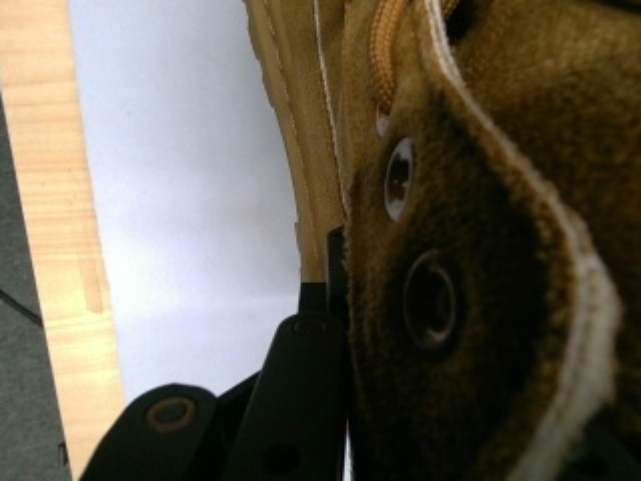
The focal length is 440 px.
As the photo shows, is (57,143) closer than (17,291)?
Yes

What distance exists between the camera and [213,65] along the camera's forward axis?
0.247 meters

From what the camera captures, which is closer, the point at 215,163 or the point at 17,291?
the point at 215,163

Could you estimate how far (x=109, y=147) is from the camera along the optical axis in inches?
9.88

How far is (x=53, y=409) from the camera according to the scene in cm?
93.7

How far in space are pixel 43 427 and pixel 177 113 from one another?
98.5cm

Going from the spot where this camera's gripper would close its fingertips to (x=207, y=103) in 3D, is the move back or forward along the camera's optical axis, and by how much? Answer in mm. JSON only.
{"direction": "forward", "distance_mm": 137}

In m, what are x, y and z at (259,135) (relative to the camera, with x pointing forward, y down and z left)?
(0.256, -0.062, 0.036)

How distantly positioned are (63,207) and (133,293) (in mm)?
67

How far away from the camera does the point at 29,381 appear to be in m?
0.926

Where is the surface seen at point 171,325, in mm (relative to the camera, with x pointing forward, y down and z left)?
(272, 53, 92)

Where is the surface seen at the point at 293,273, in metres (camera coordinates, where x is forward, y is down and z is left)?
(0.272, 0.021, 0.017)

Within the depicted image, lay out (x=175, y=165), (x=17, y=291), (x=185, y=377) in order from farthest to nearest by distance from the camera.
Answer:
(x=17, y=291), (x=185, y=377), (x=175, y=165)

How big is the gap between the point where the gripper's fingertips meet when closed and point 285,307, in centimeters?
17.0

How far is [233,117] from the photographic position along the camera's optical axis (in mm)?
253

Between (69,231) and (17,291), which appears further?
(17,291)

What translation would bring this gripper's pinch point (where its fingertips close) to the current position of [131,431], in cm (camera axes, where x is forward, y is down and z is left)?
(-5.1, 2.0, 4.1)

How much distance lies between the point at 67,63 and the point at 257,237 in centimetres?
14.7

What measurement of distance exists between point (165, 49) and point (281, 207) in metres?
0.109

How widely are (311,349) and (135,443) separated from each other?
3.2 cm

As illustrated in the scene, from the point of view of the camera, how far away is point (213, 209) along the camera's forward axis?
10.29 inches

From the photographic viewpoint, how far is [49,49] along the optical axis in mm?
251

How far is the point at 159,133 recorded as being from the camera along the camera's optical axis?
0.252 m

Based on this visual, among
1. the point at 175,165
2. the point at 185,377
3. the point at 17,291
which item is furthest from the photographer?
the point at 17,291

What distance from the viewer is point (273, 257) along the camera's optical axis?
0.884 feet

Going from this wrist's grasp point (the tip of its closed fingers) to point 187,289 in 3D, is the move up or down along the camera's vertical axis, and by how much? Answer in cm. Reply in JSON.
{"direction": "down", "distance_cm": 2.2}

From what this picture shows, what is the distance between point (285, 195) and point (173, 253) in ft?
0.249
